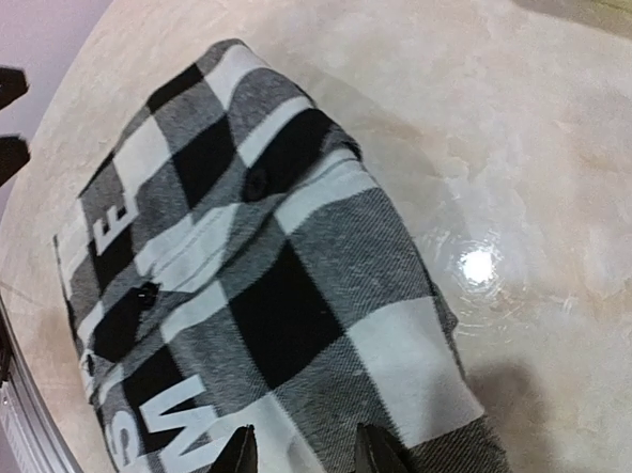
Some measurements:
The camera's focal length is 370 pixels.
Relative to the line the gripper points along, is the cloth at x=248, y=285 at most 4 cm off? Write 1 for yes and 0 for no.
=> 1
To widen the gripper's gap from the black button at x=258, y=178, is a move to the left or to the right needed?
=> right
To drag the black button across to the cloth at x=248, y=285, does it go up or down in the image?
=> down
